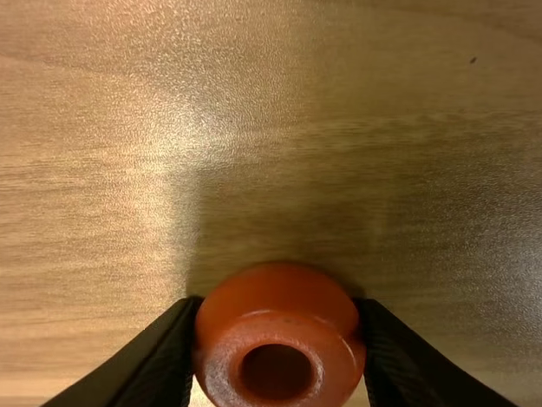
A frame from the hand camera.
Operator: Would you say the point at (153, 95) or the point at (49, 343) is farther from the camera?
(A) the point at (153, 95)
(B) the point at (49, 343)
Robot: (B)
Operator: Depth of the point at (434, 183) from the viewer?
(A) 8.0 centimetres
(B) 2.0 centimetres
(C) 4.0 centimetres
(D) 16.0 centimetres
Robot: (A)
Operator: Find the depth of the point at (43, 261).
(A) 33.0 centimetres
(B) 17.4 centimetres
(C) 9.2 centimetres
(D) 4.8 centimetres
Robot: (C)
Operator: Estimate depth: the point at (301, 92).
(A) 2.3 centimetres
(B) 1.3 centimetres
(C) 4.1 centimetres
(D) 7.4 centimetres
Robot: (D)
